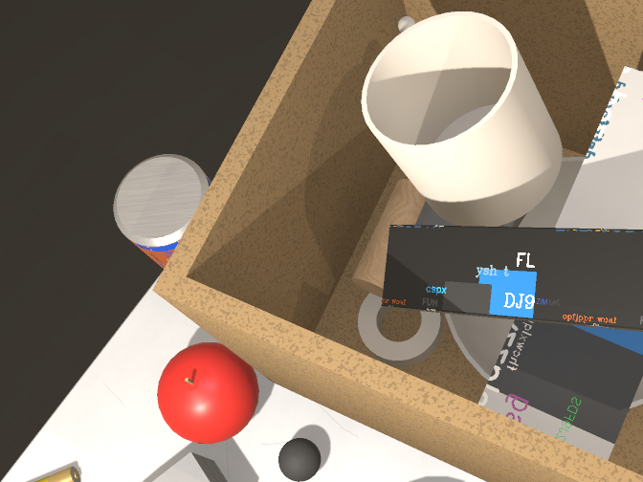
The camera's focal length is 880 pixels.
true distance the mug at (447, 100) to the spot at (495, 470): 21.6 centimeters
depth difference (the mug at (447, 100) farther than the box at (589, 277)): 12.7 centimeters
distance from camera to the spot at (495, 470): 48.7 centimeters
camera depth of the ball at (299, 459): 59.1 centimeters
